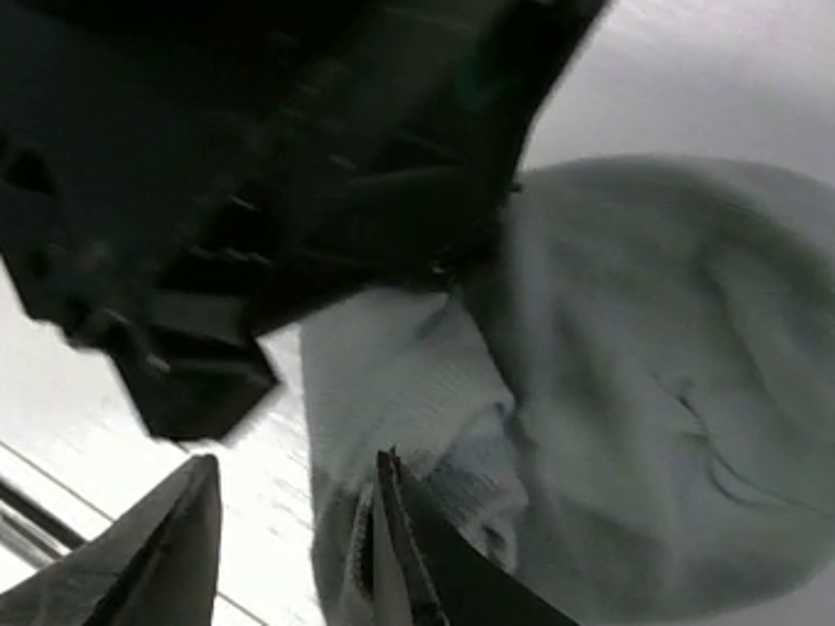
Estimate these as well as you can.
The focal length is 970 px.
I need to center on the grey cloth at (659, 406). Shift left or right?
Answer: right
From the fingertips, how far forward (along the gripper axis) is the grey cloth? Report lengths in cm. Digits only.
Answer: 1.4
